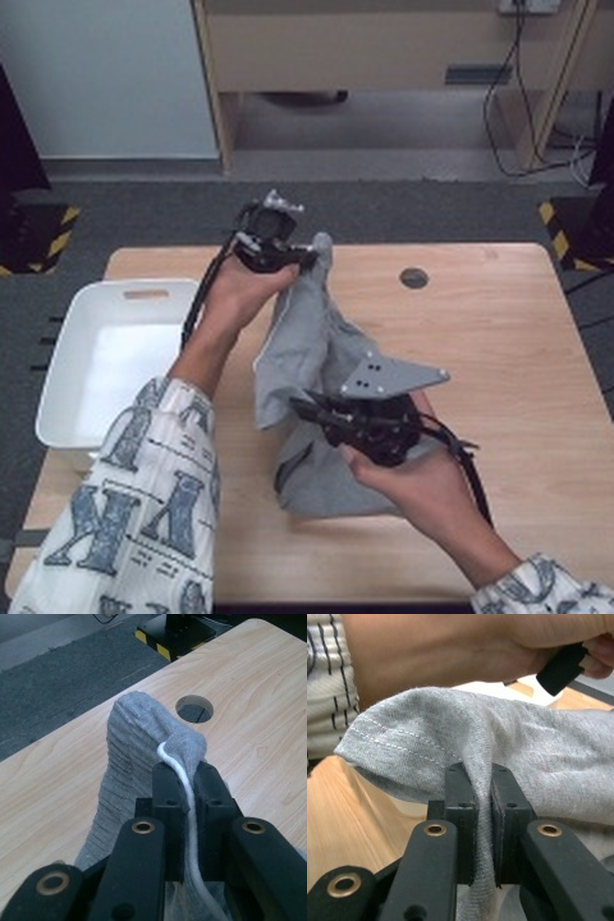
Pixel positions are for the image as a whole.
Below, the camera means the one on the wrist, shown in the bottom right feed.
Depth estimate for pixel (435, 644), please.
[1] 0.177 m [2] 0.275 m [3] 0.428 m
1
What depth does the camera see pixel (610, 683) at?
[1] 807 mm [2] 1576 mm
2
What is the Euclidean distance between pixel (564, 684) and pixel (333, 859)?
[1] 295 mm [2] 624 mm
1
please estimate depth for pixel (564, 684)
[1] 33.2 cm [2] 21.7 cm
2
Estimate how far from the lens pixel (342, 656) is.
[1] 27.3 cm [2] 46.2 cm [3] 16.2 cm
3
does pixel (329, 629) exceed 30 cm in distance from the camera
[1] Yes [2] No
2
